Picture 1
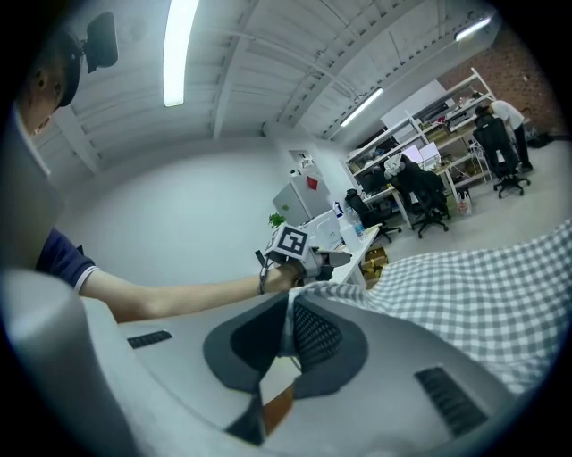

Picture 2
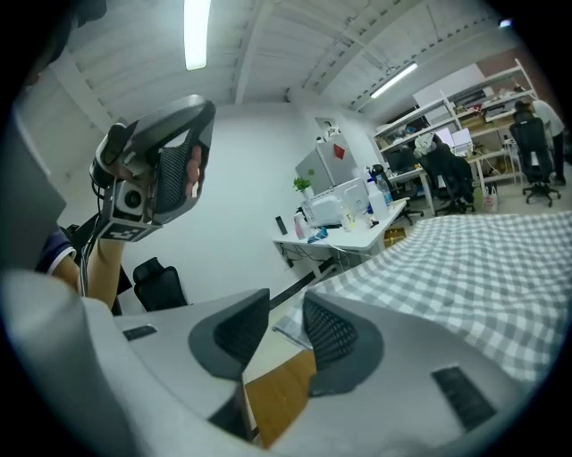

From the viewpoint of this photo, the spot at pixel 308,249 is 1.66 m away.
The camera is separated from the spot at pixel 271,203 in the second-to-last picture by 1.84 m.
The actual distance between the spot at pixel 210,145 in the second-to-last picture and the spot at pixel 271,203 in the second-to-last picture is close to 1.24 m.
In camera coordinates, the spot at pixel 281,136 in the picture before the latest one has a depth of 2.08 m.
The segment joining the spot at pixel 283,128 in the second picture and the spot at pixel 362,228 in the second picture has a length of 1.88 m.
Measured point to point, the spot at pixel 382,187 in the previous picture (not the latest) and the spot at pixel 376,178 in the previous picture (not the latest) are 0.24 m apart.
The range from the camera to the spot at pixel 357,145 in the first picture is 4.10 m.
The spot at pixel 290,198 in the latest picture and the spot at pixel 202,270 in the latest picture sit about 1.30 m from each other.
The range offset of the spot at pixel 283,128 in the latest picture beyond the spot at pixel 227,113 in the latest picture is 0.31 m.
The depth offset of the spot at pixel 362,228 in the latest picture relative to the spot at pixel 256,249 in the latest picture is -0.84 m.
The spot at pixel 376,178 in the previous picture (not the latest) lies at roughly 2.61 m from the camera.
